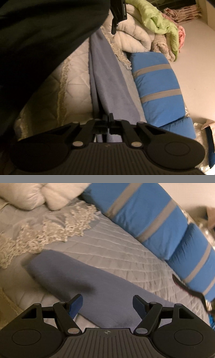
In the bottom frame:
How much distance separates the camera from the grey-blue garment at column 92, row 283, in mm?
~210 millimeters
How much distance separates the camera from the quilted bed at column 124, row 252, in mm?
~416 millimeters
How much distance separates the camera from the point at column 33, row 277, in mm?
~177 millimeters
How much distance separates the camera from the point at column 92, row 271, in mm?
~223 millimeters
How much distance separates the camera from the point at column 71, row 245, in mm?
~278 millimeters
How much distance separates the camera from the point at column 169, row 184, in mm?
~613 millimeters
